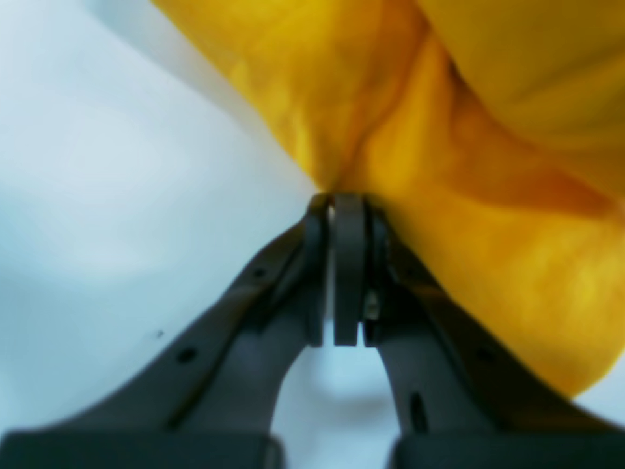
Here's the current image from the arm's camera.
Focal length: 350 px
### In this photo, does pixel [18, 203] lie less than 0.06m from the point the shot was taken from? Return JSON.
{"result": false}

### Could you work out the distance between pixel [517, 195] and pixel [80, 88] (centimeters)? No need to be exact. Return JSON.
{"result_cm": 14}

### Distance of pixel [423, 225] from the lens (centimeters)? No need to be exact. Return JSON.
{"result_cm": 12}

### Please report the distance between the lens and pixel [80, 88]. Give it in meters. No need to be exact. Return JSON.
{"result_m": 0.11}

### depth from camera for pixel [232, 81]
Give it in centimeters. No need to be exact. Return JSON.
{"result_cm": 11}

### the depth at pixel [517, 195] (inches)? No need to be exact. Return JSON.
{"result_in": 5}

